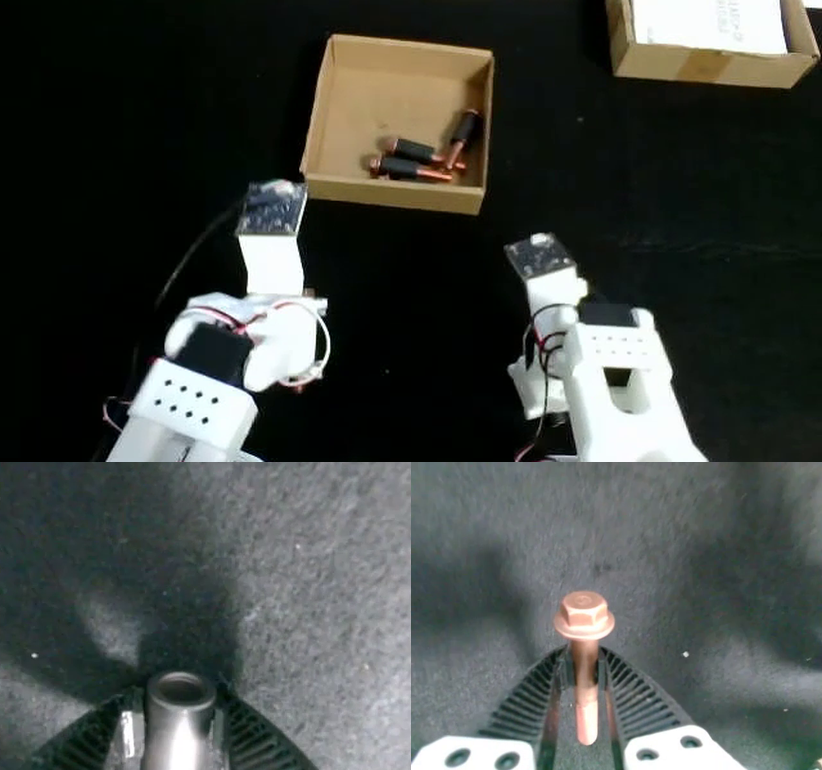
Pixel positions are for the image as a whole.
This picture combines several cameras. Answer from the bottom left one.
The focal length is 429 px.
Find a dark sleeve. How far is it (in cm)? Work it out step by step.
Position in the image: (176, 740)
Edges: (145, 735), (206, 741)
Apparent size = sqrt((206 - 145)^2 + (741 - 735)^2) = 61 px
Actual size: about 1.7 cm
Distance from the camera = focal length * actual size / apparent size = 429 * 1.7 / 61 = 12.0 cm
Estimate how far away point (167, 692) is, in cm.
12.1
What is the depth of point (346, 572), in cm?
11.8
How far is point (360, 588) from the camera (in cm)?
12.0
